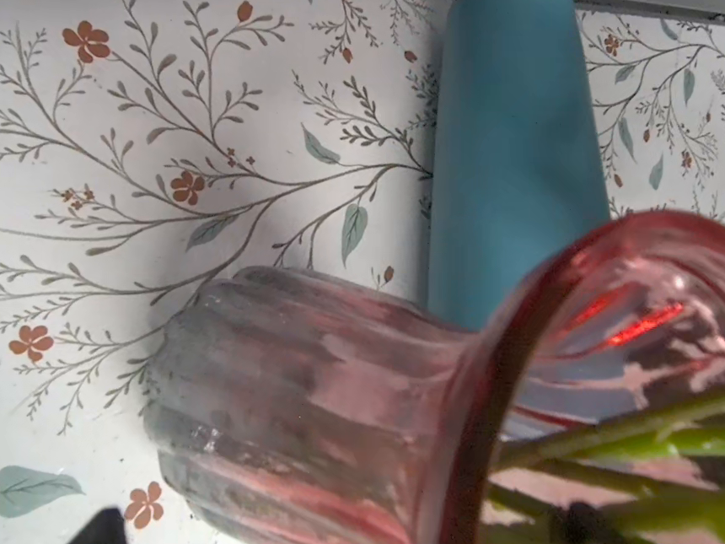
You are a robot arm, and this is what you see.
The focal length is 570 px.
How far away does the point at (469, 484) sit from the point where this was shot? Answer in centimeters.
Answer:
roughly 7.5 cm
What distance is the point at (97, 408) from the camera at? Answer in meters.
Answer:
roughly 0.242 m
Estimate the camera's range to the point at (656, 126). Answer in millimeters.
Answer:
roughly 442 mm
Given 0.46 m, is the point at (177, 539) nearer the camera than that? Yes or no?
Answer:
yes
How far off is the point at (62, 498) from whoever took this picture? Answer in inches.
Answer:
roughly 9.3 in
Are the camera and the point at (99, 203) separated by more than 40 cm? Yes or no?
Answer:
no
